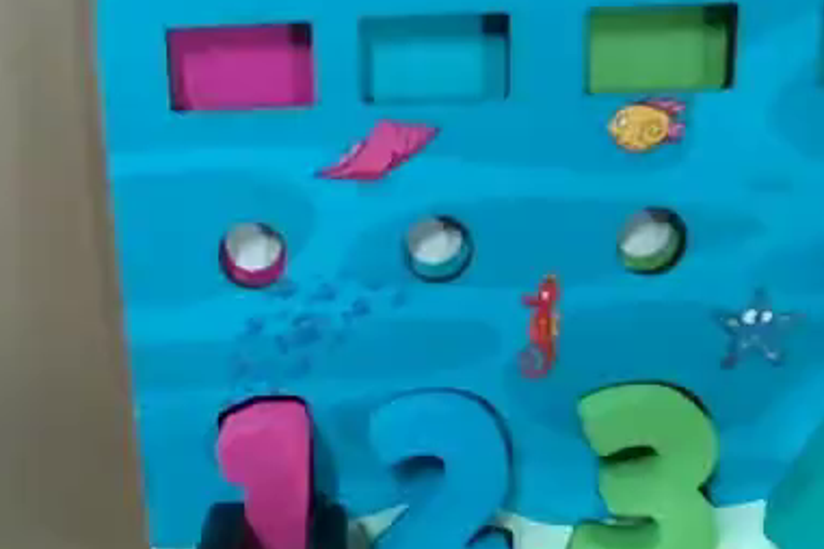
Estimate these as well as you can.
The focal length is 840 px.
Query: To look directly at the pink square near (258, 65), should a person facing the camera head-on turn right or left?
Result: right
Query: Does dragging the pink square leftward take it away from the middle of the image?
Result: yes
